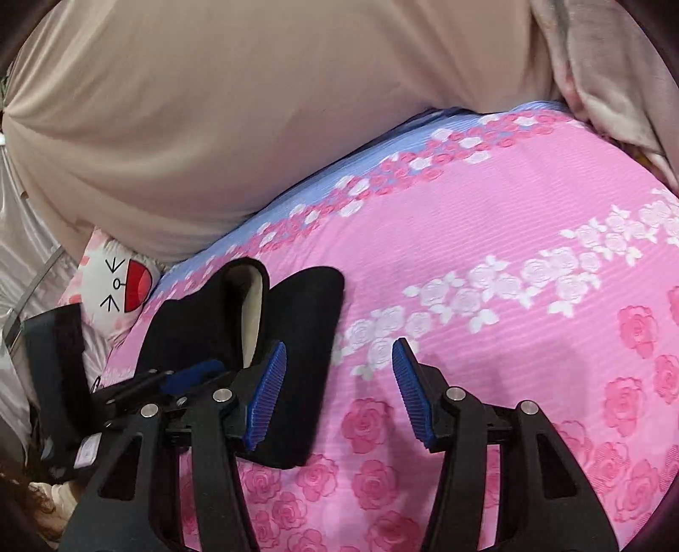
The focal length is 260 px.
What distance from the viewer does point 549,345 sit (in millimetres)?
113

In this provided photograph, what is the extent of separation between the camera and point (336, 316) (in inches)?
8.67

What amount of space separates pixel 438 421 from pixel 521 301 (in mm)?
122

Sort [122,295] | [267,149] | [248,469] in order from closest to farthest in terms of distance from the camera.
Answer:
[248,469] → [267,149] → [122,295]

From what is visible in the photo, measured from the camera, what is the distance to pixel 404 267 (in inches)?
8.98

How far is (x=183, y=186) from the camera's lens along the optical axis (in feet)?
1.516

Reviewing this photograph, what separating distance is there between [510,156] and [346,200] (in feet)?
0.807

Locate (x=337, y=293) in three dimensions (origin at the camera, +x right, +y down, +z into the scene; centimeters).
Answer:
(0.0, 1.4, 22.8)

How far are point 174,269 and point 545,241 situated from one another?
977mm

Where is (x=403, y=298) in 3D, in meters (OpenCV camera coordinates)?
(0.053, 0.017, 0.205)

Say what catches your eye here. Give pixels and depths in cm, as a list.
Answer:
- cartoon-face cushion [119,285]: 68.1 cm

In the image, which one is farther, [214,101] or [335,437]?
[214,101]

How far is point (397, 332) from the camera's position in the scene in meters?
0.185

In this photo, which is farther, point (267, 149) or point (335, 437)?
point (267, 149)

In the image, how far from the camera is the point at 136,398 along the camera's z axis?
14.9cm

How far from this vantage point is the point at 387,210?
0.312 m

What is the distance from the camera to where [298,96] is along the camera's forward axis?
0.339 metres

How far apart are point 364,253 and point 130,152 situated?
0.541 m
